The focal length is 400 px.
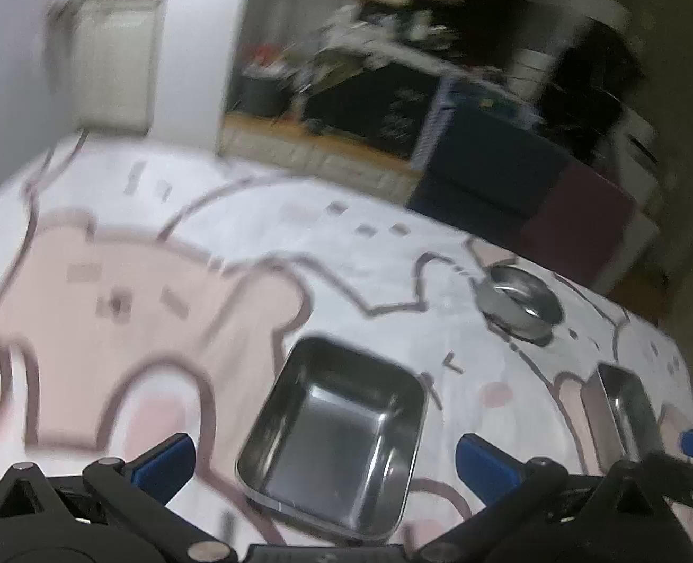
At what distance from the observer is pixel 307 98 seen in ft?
6.354

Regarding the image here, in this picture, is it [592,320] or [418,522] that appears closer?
[418,522]

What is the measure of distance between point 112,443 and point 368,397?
0.653ft

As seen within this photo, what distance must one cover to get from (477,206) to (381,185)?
99.5cm

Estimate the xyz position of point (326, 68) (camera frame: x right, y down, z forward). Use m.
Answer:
(-0.088, -1.098, 1.814)

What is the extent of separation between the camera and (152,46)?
5.468 ft

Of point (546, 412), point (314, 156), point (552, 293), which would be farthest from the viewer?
point (314, 156)

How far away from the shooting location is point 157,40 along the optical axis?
64.10 inches

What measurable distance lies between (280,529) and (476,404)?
21.7 cm

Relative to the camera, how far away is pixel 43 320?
27.2 centimetres

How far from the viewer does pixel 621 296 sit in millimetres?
2291

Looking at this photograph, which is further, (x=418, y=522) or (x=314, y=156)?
(x=314, y=156)

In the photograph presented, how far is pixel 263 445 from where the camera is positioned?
0.832 feet

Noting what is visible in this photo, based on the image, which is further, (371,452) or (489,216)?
(489,216)

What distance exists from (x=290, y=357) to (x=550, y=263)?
2076 mm

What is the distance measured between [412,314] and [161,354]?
251 mm

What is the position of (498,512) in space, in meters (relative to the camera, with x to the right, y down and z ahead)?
(0.032, 0.045, 0.066)

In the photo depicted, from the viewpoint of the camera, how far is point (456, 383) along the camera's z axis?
1.183ft

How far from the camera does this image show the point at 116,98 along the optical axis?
186.5 centimetres

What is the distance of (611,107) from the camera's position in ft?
4.984

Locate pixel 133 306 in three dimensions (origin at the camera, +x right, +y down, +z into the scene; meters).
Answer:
(-0.187, 0.016, 0.314)

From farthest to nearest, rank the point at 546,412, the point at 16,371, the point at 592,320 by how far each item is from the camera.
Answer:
the point at 592,320 → the point at 546,412 → the point at 16,371

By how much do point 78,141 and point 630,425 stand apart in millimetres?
891
